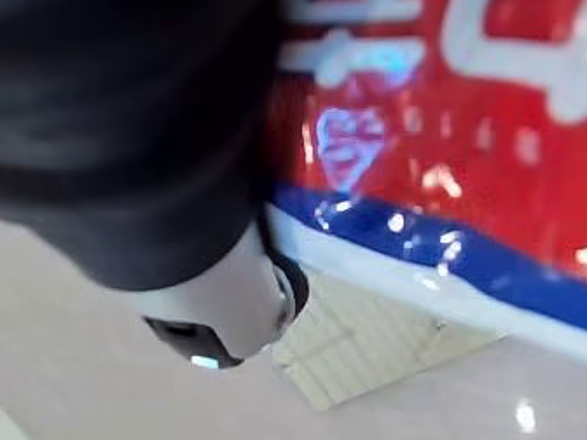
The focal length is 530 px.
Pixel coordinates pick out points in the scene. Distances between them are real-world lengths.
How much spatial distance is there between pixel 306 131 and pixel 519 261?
0.109ft

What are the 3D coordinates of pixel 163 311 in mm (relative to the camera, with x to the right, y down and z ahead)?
(-22, 16, 90)

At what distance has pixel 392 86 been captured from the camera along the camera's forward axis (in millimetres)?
67

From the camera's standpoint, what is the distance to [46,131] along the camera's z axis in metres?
0.062

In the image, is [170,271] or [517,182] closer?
[517,182]

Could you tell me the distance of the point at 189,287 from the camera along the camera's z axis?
0.086 m

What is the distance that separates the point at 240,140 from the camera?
7.3 centimetres

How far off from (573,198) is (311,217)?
0.117 feet

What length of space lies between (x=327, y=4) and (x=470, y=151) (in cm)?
2.7

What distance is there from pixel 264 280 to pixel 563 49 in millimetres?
58

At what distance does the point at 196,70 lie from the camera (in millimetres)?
65

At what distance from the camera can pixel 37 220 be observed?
0.071m

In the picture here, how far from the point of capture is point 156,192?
0.069m

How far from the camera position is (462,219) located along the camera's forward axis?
64 mm

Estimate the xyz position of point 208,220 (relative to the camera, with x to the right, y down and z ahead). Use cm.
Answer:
(-1.2, 0.0, 7.7)

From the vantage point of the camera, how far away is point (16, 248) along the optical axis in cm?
66.1

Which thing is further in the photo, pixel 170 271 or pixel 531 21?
pixel 170 271

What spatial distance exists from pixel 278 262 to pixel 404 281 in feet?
0.090

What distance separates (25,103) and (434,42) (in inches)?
1.85

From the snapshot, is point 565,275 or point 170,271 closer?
point 565,275

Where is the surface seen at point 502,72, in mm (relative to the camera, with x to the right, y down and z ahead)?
(23, -16, 58)
